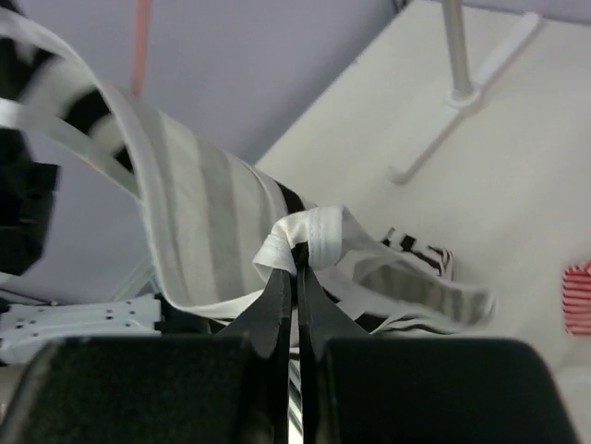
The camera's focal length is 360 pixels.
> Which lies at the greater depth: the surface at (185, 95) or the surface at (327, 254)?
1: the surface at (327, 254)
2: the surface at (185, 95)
2
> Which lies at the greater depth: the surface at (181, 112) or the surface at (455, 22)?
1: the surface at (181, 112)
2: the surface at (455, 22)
1
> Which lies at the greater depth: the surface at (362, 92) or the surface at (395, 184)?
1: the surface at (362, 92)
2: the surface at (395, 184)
1
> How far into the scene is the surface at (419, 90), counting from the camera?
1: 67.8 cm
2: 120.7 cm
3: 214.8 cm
1
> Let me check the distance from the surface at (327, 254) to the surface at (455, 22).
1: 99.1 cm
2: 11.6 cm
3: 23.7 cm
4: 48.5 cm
4
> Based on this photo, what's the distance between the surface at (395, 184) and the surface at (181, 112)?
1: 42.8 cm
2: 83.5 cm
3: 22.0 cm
1
